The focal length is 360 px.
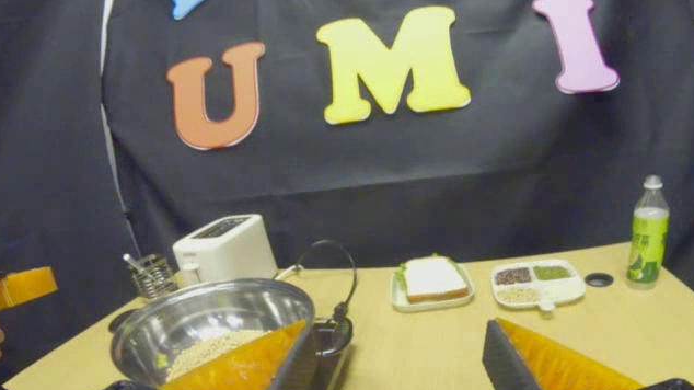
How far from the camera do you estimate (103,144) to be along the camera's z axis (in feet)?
2.833

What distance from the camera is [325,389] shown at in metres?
0.354

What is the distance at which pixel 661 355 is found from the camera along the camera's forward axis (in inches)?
10.37

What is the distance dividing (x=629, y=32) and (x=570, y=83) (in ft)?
0.870

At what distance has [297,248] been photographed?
37.19 inches

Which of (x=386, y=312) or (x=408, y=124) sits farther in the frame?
(x=408, y=124)

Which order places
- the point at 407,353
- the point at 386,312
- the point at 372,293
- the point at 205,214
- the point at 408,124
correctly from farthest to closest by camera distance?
the point at 205,214 > the point at 408,124 > the point at 372,293 > the point at 386,312 > the point at 407,353

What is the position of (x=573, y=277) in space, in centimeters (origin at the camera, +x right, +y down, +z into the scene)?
(39.4, 17.0, 51.6)

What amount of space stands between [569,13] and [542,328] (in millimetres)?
821

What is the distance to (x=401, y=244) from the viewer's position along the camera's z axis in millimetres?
884

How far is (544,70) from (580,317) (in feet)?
2.085

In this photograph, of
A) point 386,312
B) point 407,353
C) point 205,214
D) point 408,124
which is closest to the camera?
point 407,353

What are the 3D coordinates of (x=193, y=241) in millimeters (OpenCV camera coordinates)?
(-290, 97, 614)

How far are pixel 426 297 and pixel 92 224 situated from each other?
0.976m

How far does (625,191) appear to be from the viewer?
2.256 feet

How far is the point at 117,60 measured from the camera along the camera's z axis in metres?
0.871

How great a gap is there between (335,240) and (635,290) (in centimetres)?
71.1

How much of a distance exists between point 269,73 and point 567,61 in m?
0.754

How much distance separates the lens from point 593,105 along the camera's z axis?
67.5 cm

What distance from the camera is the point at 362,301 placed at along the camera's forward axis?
2.061ft

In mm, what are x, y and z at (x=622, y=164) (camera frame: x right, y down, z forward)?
(677, -85, 679)

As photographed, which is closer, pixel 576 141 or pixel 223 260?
pixel 223 260

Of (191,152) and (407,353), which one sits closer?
(407,353)
